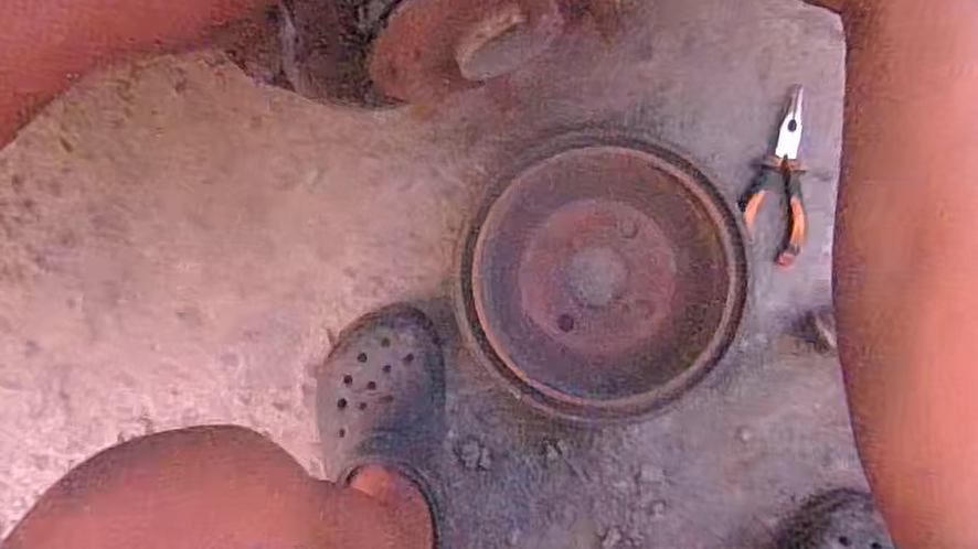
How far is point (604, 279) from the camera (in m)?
0.590
